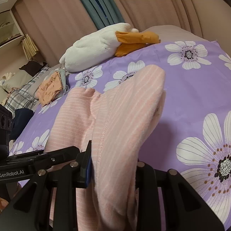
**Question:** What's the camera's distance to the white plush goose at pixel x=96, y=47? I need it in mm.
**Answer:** Maybe 492 mm.

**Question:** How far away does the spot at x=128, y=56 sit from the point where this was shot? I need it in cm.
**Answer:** I'd estimate 48.7 cm.

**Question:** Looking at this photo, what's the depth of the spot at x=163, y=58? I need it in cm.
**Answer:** I'd say 42.3 cm.

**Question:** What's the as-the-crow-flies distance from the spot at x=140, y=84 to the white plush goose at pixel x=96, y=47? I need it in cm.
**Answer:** Roughly 53.0 cm.

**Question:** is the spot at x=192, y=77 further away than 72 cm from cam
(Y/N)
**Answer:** N

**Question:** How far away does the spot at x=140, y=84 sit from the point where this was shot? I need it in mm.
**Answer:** Estimated at 94 mm.

